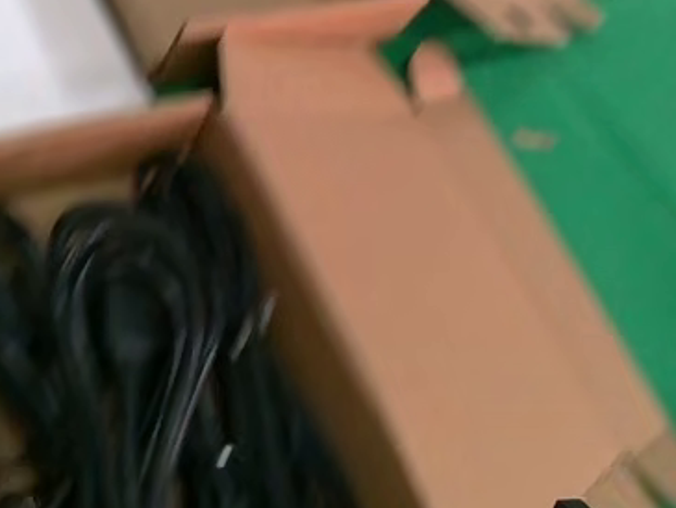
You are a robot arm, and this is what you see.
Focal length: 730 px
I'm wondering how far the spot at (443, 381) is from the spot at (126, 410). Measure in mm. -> 150 mm
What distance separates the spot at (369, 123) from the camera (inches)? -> 16.5 in
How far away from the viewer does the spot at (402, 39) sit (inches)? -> 19.0 in
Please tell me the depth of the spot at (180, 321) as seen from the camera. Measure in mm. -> 271 mm
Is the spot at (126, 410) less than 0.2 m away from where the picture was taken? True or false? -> false
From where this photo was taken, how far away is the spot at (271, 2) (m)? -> 0.446 m
